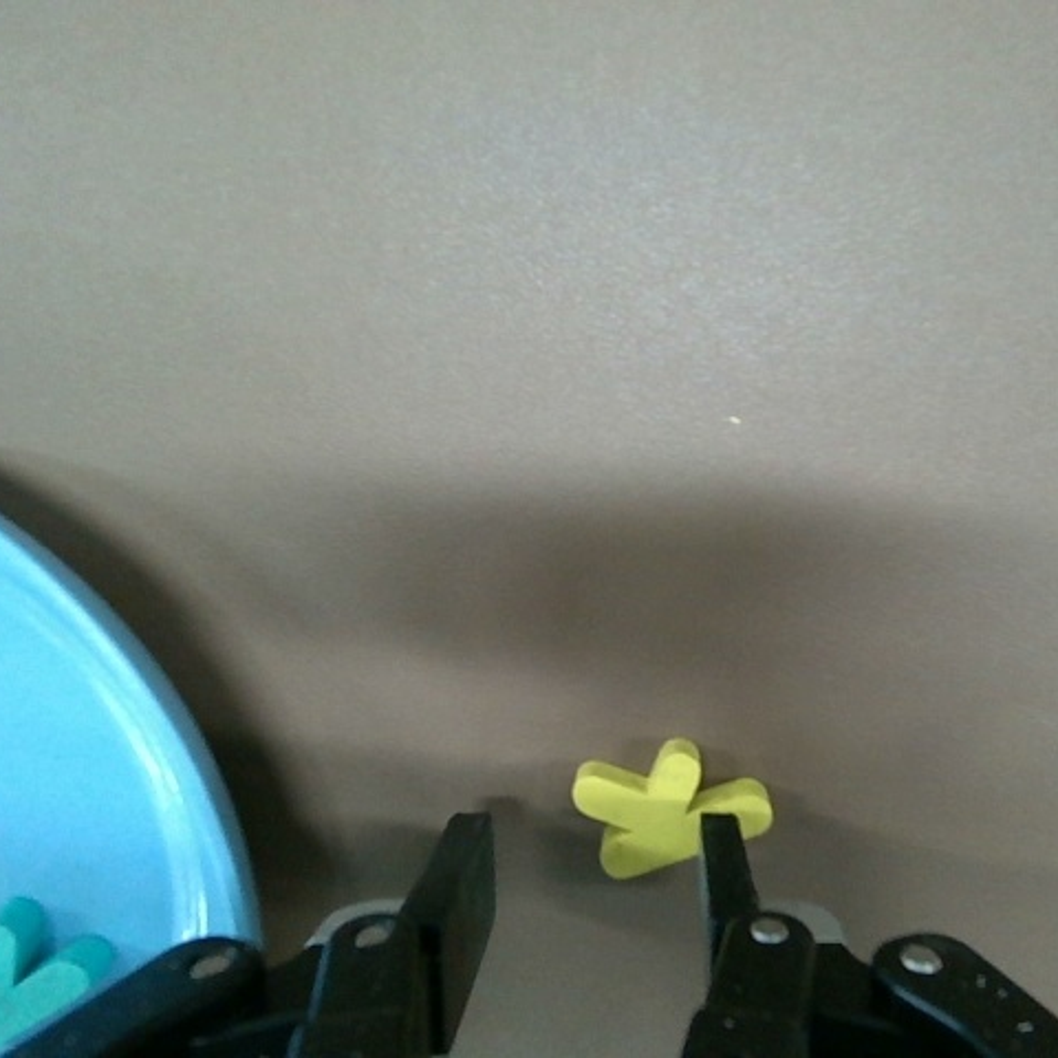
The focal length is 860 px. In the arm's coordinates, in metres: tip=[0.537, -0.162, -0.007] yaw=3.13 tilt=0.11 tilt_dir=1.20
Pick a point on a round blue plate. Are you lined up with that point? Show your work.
Round blue plate: at (67, 730)
Where the gripper would land: (594, 852)
Gap right in the picture ~ -0.099 m
Gap up in the picture ~ 0.028 m
Picture right, in the arm's axes = (cos(yaw), sin(yaw)) = (cos(3.13), sin(3.13)) = (-1.000, 0.012)
Picture up, in the arm's axes = (-sin(yaw), cos(yaw)) = (-0.012, -1.000)
Move = gap right * picture right + gap up * picture up = -0.099 * (-1.000, 0.012) + 0.028 * (-0.012, -1.000) = (0.099, -0.029) m
Target = tip + move = (0.537, -0.162) + (0.099, -0.029) = (0.636, -0.191) m
Distance to move = sqrt(0.099**2 + (-0.029)**2) = 0.103 m
Lined up (within 0.02 m)? 0.103 >= 0.02, so no
